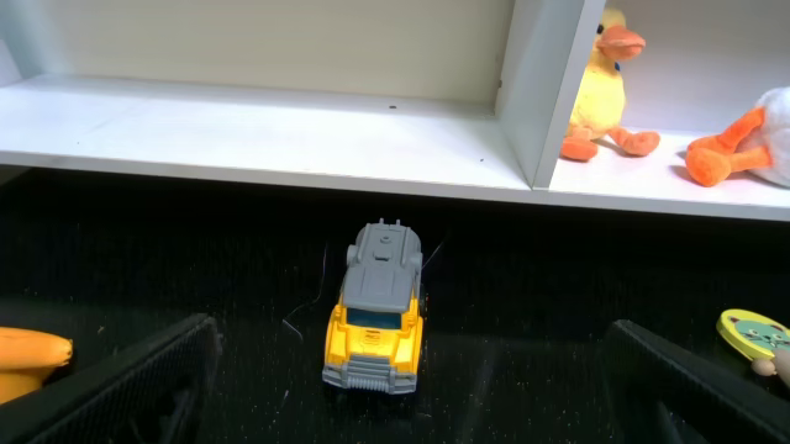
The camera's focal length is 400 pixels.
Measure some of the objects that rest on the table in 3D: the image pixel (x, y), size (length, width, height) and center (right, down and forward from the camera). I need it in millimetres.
1. yellow toy truck: [375, 328], [93, 55, 71], [-10, 61, 262] mm

